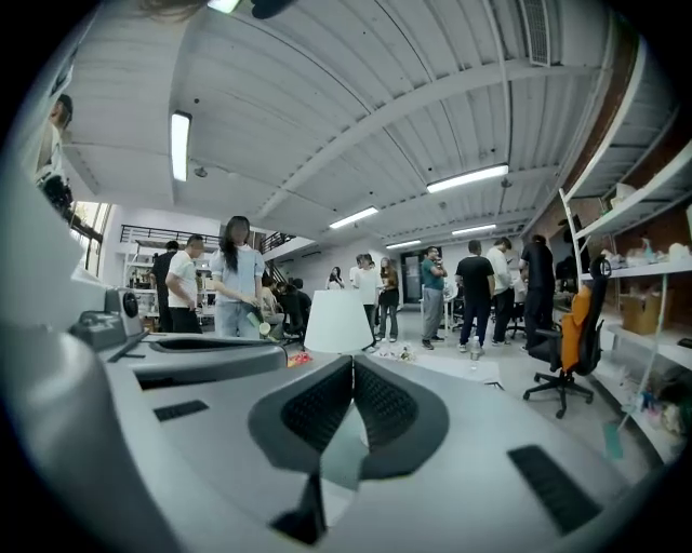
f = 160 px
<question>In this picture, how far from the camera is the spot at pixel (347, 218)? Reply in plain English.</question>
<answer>In camera coordinates, the spot at pixel (347, 218) has a depth of 337.6 cm.</answer>
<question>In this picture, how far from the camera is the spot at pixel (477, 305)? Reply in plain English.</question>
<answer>In camera coordinates, the spot at pixel (477, 305) has a depth of 207.5 cm.</answer>
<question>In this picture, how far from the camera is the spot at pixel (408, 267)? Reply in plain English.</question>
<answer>In camera coordinates, the spot at pixel (408, 267) has a depth of 642.6 cm.</answer>
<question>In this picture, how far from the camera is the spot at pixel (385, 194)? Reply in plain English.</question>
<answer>In camera coordinates, the spot at pixel (385, 194) has a depth of 323.4 cm.</answer>
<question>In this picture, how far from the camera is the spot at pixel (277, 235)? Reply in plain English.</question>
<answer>In camera coordinates, the spot at pixel (277, 235) has a depth of 628.7 cm.</answer>
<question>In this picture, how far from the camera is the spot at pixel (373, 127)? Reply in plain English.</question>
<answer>In camera coordinates, the spot at pixel (373, 127) has a depth of 143.8 cm.</answer>
